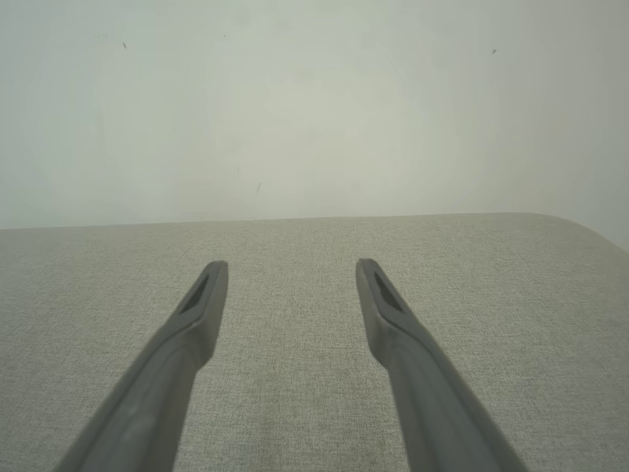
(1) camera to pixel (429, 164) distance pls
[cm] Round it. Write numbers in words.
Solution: fifty-seven centimetres
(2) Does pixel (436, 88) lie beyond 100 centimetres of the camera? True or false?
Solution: false
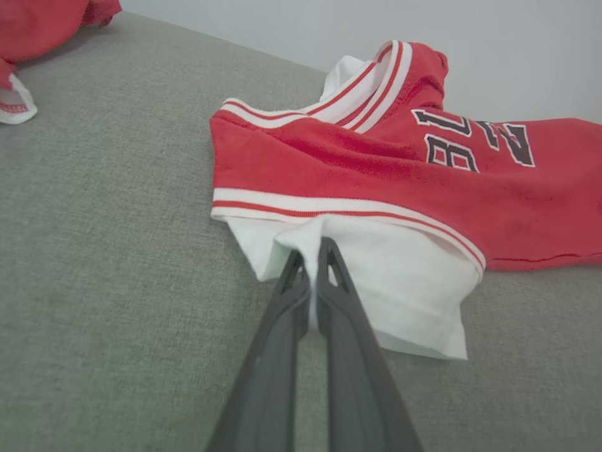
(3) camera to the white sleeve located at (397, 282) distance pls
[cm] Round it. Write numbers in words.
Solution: fourteen centimetres
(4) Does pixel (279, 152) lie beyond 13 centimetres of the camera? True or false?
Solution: true
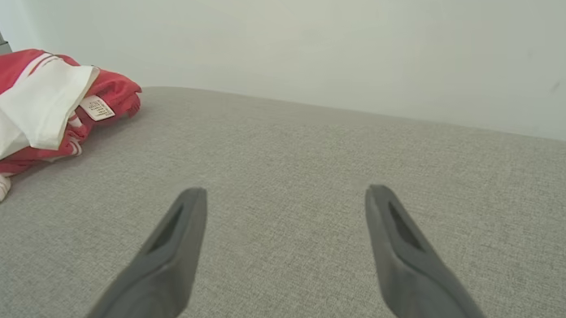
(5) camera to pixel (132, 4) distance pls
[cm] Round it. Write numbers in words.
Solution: seventy-nine centimetres
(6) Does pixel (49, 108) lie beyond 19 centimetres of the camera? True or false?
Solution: true
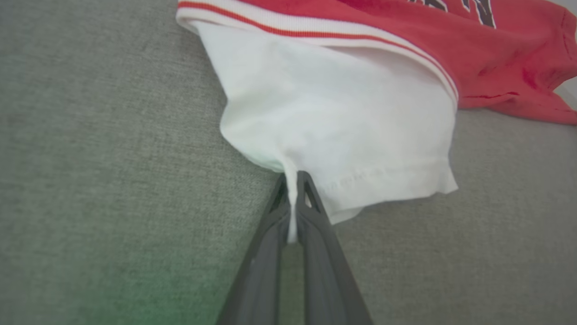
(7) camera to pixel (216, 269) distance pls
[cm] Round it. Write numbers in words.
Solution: eight centimetres
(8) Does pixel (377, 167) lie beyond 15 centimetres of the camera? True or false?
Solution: false
